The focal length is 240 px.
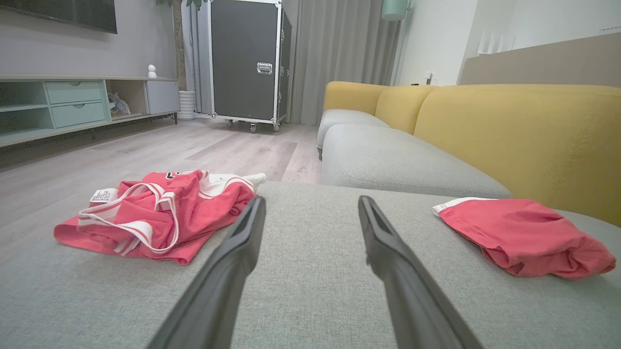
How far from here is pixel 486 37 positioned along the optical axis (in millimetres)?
1611

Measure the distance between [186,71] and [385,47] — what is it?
280.0 cm

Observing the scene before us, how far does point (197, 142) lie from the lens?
2.140 meters

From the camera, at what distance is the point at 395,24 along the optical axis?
129.31 inches

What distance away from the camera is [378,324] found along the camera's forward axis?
0.216 m

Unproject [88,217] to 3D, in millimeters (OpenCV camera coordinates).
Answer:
(-237, 35, 245)

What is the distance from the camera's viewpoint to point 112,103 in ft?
6.716

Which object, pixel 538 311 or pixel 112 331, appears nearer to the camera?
pixel 112 331

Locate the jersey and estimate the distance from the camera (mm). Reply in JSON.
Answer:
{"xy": [155, 218], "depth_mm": 269}

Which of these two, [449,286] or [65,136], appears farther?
[65,136]

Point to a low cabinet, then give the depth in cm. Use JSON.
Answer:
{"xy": [73, 103], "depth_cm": 155.0}

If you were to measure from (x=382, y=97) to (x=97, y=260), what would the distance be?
110.27 inches

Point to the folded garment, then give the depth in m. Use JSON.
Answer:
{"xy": [524, 237], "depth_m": 0.284}

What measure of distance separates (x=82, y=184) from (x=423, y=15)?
3330mm

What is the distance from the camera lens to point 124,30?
225.2 centimetres

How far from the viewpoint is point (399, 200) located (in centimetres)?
46.2

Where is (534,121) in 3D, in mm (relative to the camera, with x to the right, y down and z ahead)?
(727, -207, 744)

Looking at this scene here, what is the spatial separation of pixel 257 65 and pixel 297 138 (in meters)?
0.867

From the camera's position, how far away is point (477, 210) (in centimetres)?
35.9

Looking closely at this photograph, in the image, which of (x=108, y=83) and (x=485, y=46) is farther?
(x=108, y=83)

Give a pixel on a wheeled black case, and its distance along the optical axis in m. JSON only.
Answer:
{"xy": [247, 63], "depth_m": 2.466}
